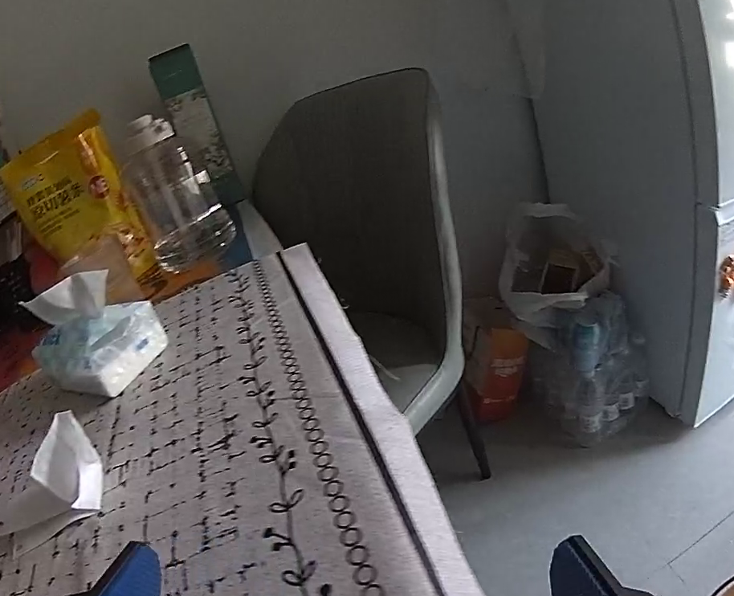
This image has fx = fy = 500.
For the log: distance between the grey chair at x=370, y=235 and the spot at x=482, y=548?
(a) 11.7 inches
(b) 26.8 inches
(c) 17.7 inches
b
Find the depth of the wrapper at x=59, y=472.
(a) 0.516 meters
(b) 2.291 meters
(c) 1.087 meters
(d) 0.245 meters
d
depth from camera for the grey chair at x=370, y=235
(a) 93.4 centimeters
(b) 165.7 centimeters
a
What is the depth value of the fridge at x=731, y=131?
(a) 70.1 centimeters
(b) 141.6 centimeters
a
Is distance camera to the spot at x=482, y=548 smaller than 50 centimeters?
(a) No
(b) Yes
a
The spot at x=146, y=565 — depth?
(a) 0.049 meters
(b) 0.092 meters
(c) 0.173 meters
b
